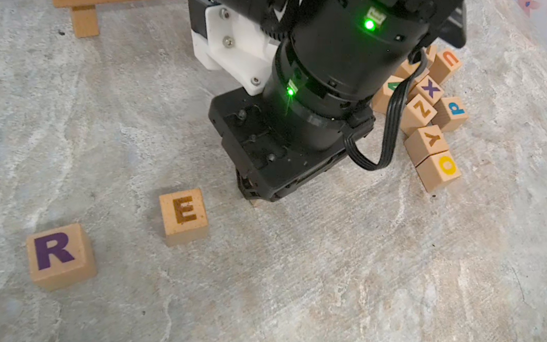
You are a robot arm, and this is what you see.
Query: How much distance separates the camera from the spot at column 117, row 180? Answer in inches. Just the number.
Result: 11.9
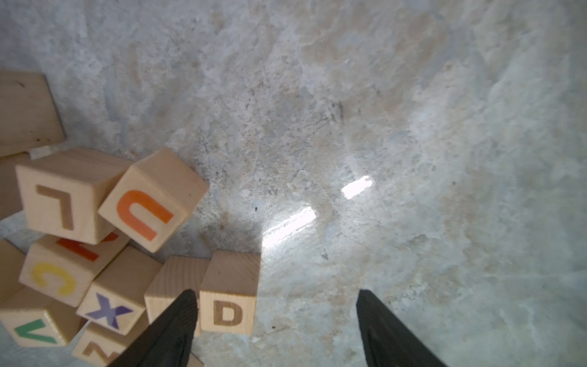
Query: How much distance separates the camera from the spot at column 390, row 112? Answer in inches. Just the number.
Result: 4.0
